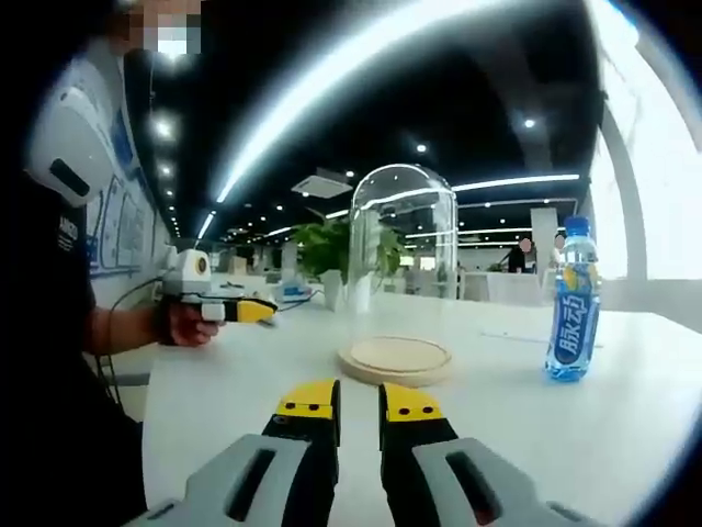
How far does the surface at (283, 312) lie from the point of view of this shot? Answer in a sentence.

The camera depth at the surface at (283, 312) is 633 mm.

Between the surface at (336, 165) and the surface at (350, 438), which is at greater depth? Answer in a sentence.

Of the pair the surface at (336, 165) and the surface at (350, 438), the one farther out is the surface at (336, 165).

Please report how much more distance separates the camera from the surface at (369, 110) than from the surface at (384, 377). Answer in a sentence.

Taking the surface at (384, 377) as the reference, the surface at (369, 110) is farther away by 2079 mm.

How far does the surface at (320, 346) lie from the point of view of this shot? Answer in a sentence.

The camera depth at the surface at (320, 346) is 365 mm.

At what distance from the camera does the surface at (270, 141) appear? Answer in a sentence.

The surface at (270, 141) is at a depth of 2814 mm.

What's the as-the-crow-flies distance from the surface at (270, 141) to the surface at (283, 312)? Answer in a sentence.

The distance of the surface at (270, 141) from the surface at (283, 312) is about 3156 mm.

